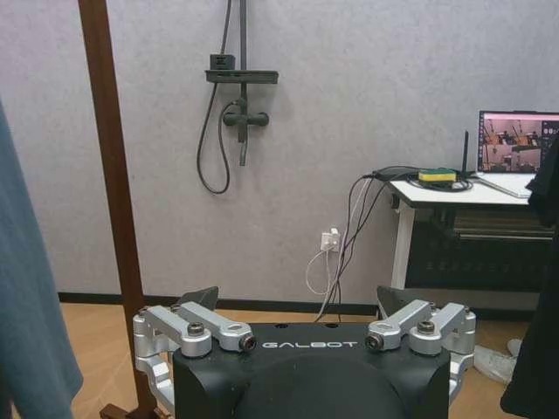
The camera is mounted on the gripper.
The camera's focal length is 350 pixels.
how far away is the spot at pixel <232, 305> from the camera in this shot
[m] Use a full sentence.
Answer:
The camera sees the spot at pixel <232, 305> at a depth of 1.699 meters.
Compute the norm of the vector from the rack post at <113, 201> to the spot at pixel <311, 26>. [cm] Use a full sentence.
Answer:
Measured point to point, the rack post at <113, 201> and the spot at pixel <311, 26> are 102.6 centimeters apart.
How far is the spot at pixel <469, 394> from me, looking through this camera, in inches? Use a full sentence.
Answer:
Looking through the camera, the spot at pixel <469, 394> is about 47.8 inches away.
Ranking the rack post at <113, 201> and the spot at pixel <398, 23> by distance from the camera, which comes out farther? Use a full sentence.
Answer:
In terms of distance to the camera, between the rack post at <113, 201> and the spot at pixel <398, 23> the larger belongs to the spot at pixel <398, 23>.
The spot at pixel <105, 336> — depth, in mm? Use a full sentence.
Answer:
The camera sees the spot at pixel <105, 336> at a depth of 1506 millimeters.
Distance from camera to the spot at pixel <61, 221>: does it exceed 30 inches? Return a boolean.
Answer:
true
